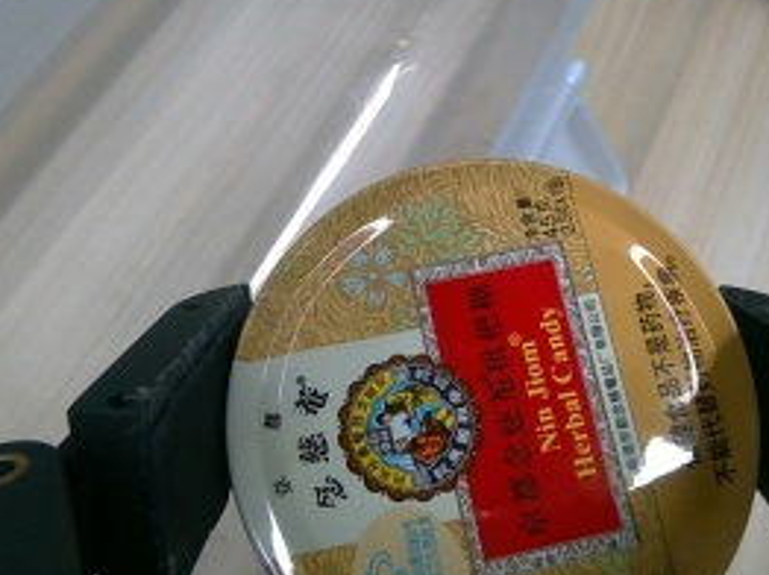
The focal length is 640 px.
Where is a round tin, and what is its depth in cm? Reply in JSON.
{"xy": [491, 418], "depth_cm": 7.8}
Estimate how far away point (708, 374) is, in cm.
8.0
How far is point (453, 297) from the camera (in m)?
0.081
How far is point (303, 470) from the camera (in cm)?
7.7
